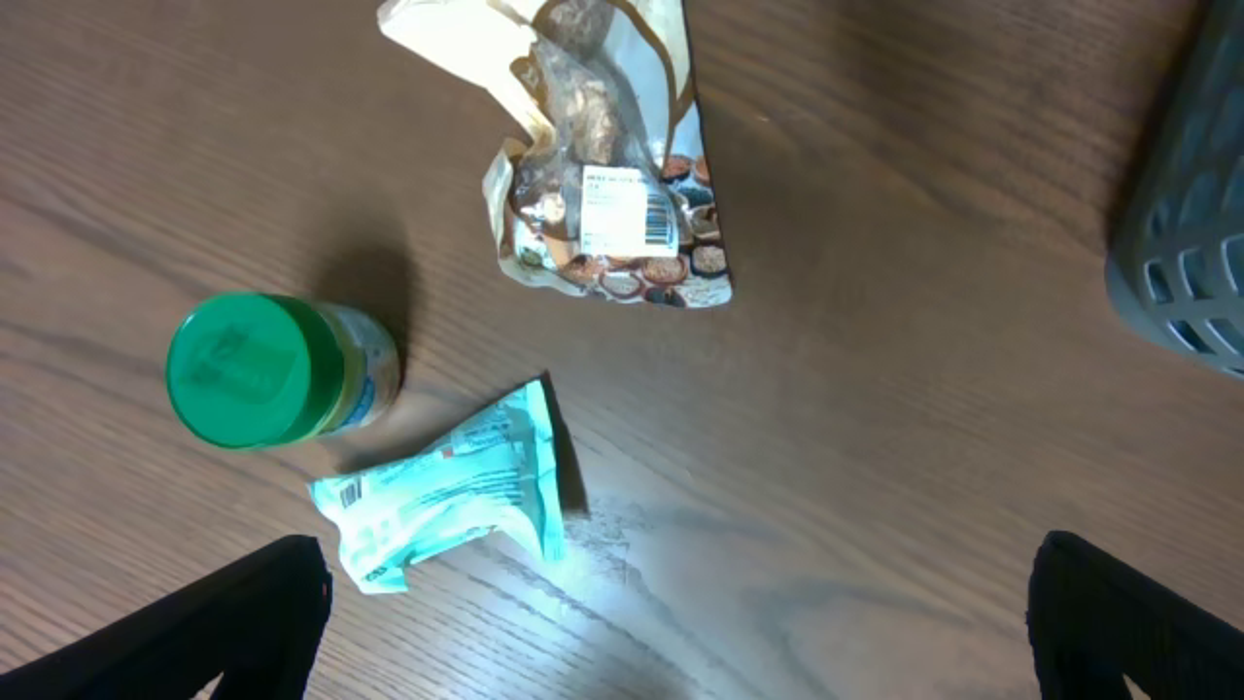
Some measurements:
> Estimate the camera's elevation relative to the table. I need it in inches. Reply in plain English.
The camera is at 12.7 inches.
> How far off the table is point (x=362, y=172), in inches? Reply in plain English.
It's 0.0 inches up.
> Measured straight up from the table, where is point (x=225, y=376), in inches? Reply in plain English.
It's 3.4 inches up.
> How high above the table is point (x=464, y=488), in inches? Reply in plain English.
It's 1.8 inches up.
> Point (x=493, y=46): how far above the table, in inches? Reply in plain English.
It's 1.6 inches up.
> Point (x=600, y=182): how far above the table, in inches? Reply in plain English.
It's 1.4 inches up.
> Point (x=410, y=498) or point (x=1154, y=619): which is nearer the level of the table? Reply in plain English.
It's point (x=410, y=498).
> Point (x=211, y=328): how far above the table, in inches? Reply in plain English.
Its height is 3.4 inches.
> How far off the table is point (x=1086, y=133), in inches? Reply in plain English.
It's 0.0 inches up.
